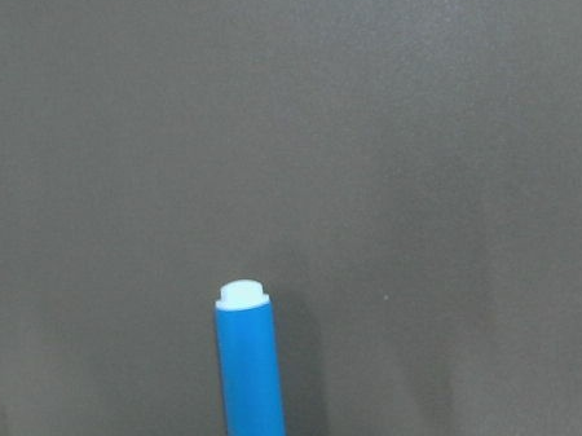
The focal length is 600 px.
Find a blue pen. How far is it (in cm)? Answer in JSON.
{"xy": [250, 374], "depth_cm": 15.3}
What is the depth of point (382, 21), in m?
0.18
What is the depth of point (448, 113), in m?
0.18
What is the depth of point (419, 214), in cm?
17.7
